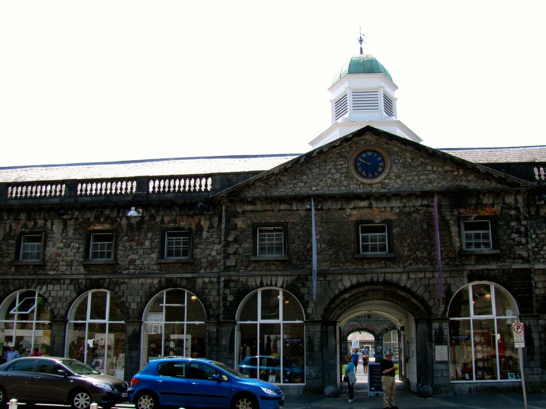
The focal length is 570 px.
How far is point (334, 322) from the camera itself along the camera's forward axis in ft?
68.8

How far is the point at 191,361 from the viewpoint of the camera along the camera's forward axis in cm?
1588

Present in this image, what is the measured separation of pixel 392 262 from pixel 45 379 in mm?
12311

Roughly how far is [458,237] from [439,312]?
2.86 m

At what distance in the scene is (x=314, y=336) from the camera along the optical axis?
20.8 m

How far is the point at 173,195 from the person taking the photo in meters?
23.0

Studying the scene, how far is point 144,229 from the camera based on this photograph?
75.3 feet

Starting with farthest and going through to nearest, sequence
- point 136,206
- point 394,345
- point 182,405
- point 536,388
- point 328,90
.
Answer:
point 394,345 > point 328,90 > point 136,206 > point 536,388 > point 182,405

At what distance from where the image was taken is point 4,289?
23305 millimetres

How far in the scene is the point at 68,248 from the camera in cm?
2330

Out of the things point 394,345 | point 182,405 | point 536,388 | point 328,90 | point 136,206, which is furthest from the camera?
point 394,345

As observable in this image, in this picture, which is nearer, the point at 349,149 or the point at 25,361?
the point at 25,361

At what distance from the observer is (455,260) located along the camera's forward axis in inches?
823

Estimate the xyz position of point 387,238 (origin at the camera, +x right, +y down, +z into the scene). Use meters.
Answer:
(4.32, 1.30, 21.37)

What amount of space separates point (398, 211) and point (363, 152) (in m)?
2.64

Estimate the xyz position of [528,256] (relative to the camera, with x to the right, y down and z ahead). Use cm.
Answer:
(937, 191, 2070)

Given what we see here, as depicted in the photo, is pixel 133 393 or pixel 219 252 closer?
pixel 133 393

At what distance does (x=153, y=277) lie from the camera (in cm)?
2237

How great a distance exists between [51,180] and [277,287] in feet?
35.1

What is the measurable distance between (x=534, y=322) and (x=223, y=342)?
37.2 ft

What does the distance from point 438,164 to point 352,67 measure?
1389 cm

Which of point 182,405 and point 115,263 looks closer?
point 182,405

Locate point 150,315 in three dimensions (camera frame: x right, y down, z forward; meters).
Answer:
(-4.85, 4.37, 22.42)
